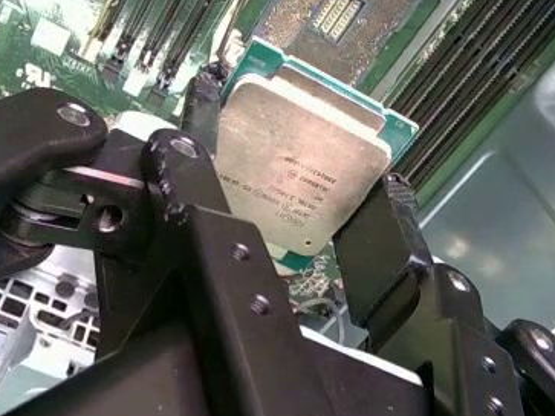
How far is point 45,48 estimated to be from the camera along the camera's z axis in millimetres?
244

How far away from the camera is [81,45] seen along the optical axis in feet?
0.801

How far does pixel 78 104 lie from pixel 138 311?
0.128ft

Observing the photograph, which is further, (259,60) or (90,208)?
(259,60)

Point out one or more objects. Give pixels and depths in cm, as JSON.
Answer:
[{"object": "flat square chip", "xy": [298, 172], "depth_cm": 14.6}]

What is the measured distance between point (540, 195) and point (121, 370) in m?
0.207

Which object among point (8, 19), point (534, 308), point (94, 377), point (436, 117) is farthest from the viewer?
point (436, 117)

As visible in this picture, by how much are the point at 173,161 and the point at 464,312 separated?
61mm

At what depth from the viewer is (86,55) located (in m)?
0.247

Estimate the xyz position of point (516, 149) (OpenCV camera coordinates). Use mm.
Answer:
(101, -25, 260)

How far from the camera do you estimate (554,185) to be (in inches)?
9.14

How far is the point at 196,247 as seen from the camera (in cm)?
8.5

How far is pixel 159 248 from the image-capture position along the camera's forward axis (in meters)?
0.097

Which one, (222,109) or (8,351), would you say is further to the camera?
(8,351)

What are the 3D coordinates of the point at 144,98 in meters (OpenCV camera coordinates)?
(-0.058, -0.047, 0.259)

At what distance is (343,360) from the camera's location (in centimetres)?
9.1

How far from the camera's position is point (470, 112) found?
268mm

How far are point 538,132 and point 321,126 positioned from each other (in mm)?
149
